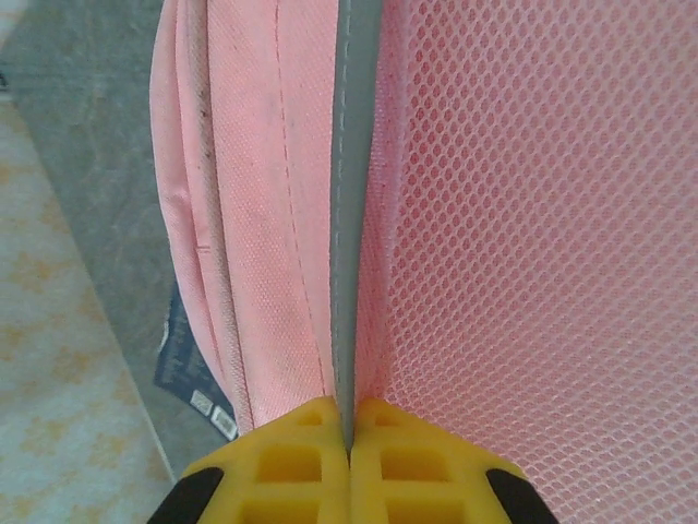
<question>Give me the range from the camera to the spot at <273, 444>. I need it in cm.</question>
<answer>7.1 cm.</answer>
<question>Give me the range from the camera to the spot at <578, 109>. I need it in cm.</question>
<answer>9.3 cm.</answer>
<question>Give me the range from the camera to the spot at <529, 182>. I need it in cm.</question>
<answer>10.0 cm.</answer>
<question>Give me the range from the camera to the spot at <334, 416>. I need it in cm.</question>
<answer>8.1 cm.</answer>
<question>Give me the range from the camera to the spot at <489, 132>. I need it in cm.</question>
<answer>10.0 cm.</answer>
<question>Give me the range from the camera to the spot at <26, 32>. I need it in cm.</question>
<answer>45.1 cm.</answer>
